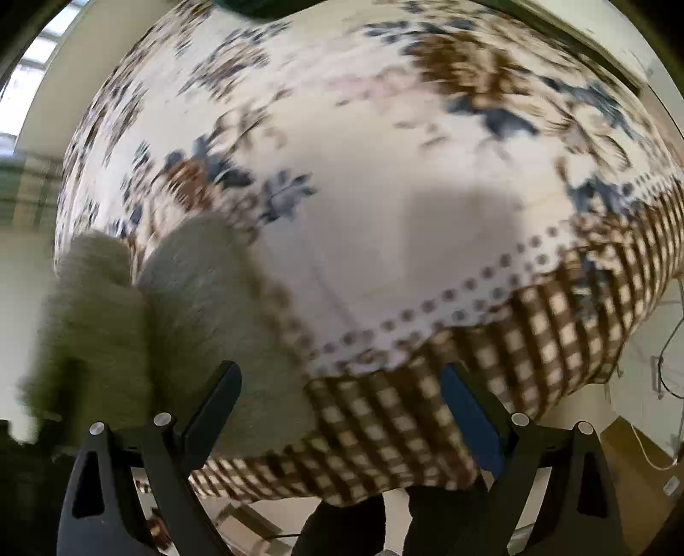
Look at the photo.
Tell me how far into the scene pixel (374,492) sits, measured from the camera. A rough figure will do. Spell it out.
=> Ten inches
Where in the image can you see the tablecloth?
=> (385,171)
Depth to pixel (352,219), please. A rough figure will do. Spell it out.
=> Ten inches
